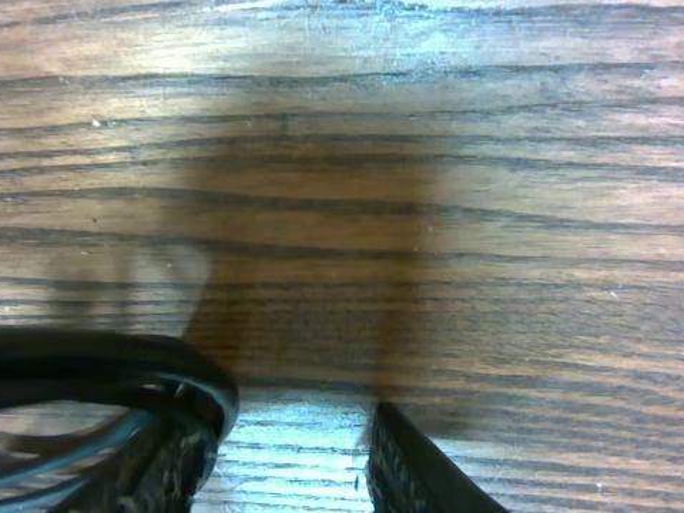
Estimate how far from the lens the point at (368, 288) is. (Unit: meters) Just the number.
=> 0.094
Report the depth value at the point at (167, 138). (Unit: meters) Just the number.
=> 0.087
How far away from the viewer does the point at (463, 309) sit, in meters? Just the number.
=> 0.095
Determine the distance from the point at (167, 138) to the point at (90, 97). (Unit: meters) Just the number.
=> 0.017
